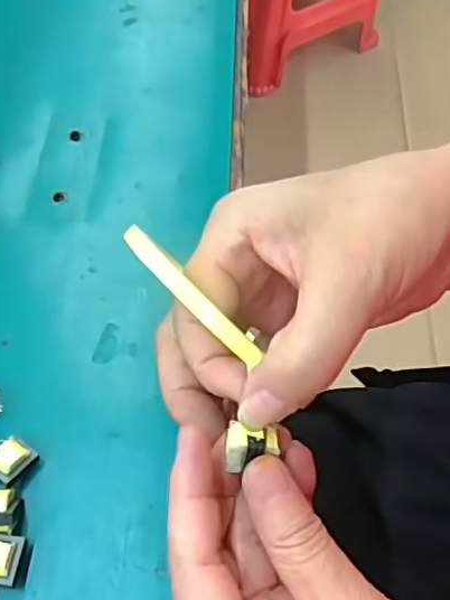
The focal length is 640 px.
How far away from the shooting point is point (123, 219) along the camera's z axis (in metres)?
0.339

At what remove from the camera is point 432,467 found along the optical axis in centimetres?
35.5

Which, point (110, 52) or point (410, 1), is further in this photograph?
point (410, 1)

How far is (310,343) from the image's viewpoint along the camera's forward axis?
0.626 ft

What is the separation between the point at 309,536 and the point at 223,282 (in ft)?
0.288

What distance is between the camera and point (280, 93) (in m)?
1.400

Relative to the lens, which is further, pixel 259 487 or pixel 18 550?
pixel 18 550

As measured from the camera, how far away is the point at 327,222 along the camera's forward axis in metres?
0.208

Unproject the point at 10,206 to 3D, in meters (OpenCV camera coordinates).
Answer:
(-0.116, -0.050, 0.339)

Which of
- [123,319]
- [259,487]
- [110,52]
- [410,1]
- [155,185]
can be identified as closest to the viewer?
[259,487]

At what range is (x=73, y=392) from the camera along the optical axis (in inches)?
11.54

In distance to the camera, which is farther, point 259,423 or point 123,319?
point 123,319

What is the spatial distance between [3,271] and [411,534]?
0.253 metres

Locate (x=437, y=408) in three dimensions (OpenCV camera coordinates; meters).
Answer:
(0.122, 0.063, 0.378)

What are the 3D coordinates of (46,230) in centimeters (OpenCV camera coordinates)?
(-9.5, -3.7, 33.3)

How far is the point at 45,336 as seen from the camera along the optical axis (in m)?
0.306

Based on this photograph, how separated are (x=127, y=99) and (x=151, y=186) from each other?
0.067m

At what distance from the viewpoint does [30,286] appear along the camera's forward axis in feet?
1.040

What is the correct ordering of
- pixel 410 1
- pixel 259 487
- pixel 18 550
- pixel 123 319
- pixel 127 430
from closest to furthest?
pixel 259 487, pixel 18 550, pixel 127 430, pixel 123 319, pixel 410 1

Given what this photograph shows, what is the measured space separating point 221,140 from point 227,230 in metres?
0.166

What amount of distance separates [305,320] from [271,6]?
3.995 feet

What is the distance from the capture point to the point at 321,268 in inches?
7.82
